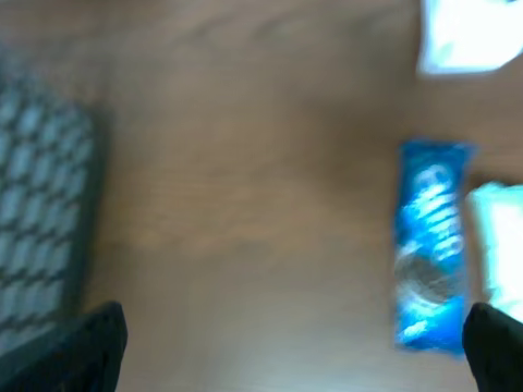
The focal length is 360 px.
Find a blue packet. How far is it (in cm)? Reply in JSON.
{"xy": [432, 262], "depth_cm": 30.4}
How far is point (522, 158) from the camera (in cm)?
34.1
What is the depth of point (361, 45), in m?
0.391
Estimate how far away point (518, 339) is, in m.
0.073
